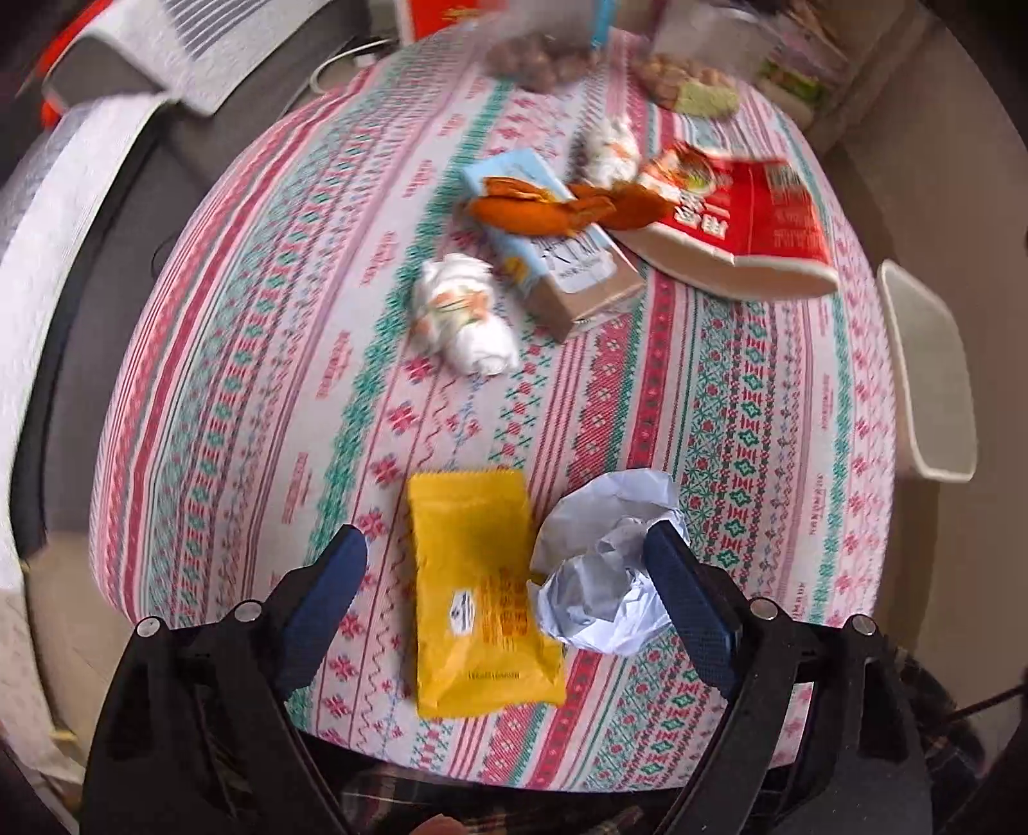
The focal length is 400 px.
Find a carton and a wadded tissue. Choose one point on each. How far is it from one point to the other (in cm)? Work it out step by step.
Carton: pixel (552, 237), depth ≈ 18.6 cm
Wadded tissue: pixel (465, 315), depth ≈ 17.7 cm
Offset across the image ≈ 6.2 cm
Depth offset = 18.6 - 17.7 = 0.9 cm
Total distance = √(offset across the image² + depth offset²) = √(6.2² + 0.9²) = 6.3 cm
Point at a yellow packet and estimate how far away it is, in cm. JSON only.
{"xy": [478, 597], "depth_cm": 17.2}
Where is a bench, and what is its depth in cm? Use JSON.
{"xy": [738, 399], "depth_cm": 20.8}
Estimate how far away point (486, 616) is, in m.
0.17
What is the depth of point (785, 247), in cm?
16.6
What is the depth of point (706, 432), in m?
0.20
